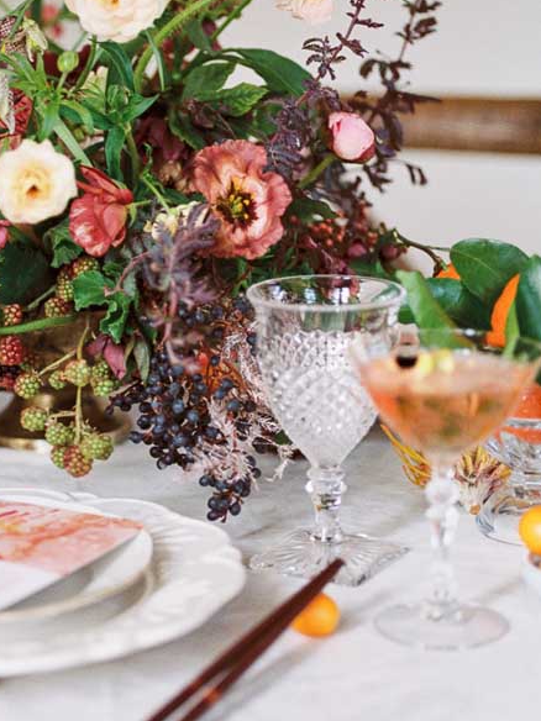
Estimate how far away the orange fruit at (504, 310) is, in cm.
95.5
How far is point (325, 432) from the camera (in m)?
0.887
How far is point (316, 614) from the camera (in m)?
0.783
